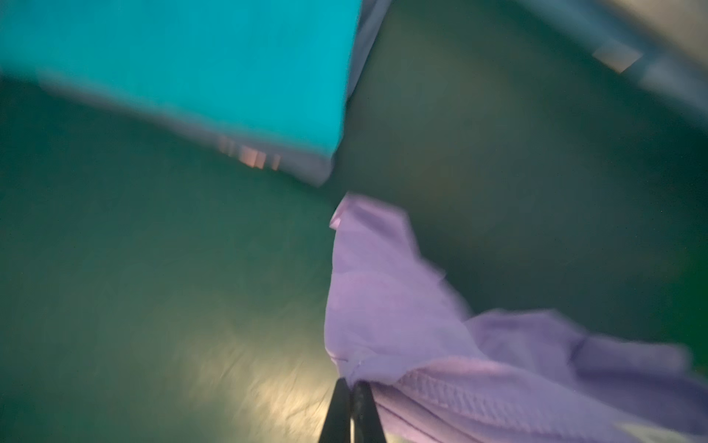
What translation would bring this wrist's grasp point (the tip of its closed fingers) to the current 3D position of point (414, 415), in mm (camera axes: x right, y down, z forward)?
(28, 26, 13)

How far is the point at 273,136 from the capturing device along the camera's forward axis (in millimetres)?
179

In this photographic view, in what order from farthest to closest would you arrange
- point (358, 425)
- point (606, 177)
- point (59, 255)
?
point (606, 177), point (59, 255), point (358, 425)

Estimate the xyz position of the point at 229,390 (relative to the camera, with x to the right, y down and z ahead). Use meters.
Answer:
(-0.117, 0.147, 0.239)

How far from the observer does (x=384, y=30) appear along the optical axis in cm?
26.8

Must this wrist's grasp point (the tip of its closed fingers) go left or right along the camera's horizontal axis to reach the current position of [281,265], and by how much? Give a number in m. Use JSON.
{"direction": "left", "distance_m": 0.068}

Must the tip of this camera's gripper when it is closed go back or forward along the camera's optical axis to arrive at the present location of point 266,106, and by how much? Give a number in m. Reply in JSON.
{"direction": "forward", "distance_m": 0.082}

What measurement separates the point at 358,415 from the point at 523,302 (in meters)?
0.289

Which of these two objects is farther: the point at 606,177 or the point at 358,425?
the point at 606,177

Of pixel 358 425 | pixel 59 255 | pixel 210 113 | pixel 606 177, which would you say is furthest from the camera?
pixel 606 177

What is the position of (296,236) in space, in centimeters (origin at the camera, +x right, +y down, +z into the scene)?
(-5.5, 0.9, 25.0)

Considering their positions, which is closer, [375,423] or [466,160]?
[375,423]

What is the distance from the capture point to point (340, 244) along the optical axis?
22.3cm

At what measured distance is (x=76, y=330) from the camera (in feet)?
0.736

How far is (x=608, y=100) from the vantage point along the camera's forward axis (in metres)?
0.304

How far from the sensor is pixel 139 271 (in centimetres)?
23.2

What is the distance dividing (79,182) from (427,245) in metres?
0.339

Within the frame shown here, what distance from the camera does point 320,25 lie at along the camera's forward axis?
18.9 cm

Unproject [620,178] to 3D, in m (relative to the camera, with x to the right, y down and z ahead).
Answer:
(0.332, -0.056, 0.304)

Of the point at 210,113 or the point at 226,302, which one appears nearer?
the point at 210,113

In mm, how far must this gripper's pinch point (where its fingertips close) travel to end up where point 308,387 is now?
189

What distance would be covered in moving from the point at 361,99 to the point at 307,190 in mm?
107

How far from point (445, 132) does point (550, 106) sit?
137 millimetres

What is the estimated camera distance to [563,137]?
294 millimetres

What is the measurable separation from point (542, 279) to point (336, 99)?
292mm

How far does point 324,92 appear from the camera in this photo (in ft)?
0.615

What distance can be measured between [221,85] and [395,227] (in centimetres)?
18.0
